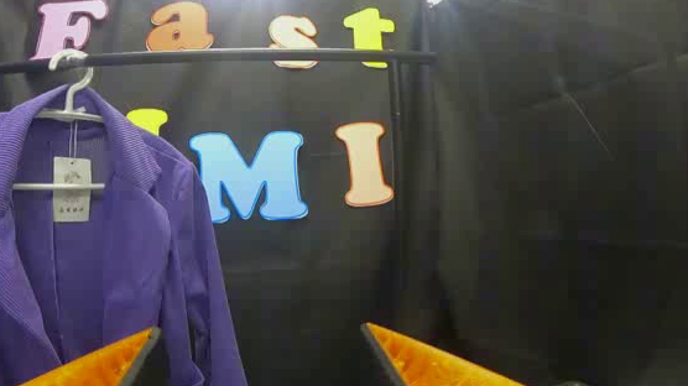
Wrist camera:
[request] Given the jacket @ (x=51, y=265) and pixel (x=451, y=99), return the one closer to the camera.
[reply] the jacket @ (x=51, y=265)
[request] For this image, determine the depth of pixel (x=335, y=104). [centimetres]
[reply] ~121.4 cm
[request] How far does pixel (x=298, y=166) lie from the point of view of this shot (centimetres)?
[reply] ~116.4 cm
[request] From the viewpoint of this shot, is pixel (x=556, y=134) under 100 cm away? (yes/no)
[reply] yes
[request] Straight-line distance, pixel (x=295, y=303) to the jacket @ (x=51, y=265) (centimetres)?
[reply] ~81.5 cm
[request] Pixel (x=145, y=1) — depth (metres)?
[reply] ~1.069 m
